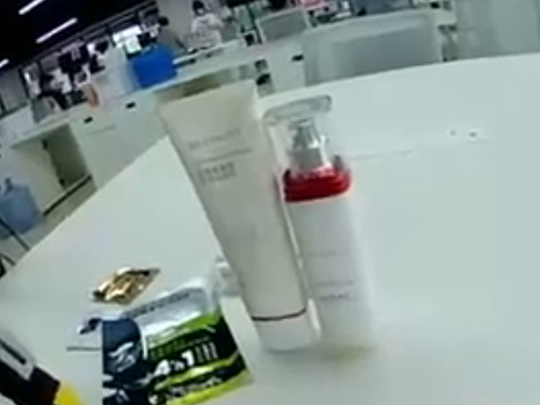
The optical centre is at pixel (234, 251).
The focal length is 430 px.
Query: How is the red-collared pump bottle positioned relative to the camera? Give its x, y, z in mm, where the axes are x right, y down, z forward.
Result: (48, -39, 226)
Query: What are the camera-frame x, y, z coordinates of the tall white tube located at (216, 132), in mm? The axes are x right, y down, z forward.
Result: (-6, -63, 237)
